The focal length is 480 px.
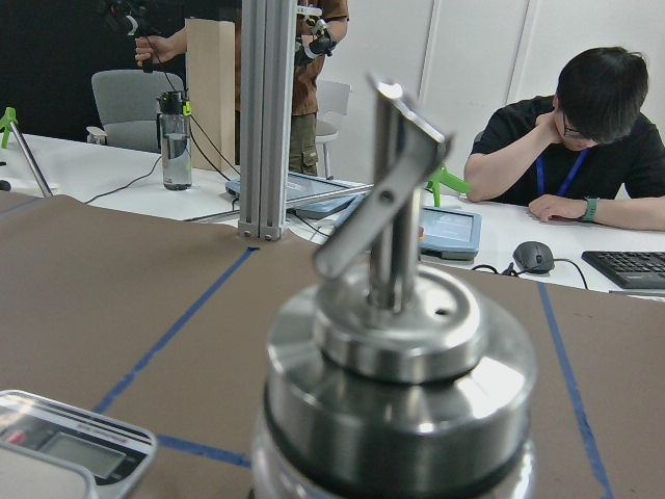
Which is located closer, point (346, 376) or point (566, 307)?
point (346, 376)

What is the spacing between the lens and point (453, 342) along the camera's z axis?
6.53 inches

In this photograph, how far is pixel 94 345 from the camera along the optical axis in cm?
46.1

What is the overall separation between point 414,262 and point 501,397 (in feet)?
0.178

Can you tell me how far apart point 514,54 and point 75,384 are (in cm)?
234.4

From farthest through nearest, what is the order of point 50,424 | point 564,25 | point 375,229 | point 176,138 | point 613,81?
point 564,25
point 176,138
point 613,81
point 50,424
point 375,229

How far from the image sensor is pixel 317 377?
169 mm

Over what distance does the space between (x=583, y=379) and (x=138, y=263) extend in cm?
52.9

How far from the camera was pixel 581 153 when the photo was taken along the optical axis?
1.251 meters

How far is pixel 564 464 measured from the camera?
376mm

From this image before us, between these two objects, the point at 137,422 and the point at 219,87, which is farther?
the point at 219,87

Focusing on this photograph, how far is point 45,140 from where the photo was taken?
151.7 cm

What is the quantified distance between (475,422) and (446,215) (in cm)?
97.3

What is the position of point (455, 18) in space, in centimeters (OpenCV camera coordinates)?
(56.5, -106.4, 222.5)

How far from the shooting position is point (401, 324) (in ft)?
0.559

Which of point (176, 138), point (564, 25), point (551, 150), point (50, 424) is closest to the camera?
point (50, 424)

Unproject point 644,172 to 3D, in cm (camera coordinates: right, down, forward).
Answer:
(79.5, -19.4, 122.5)

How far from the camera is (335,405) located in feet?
0.525

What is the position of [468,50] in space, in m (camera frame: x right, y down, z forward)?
(0.634, -0.932, 2.268)

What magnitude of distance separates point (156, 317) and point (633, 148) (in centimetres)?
123.6

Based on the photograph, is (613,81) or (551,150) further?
(551,150)

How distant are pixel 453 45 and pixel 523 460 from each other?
7.838ft

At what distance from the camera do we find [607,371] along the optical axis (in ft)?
1.611
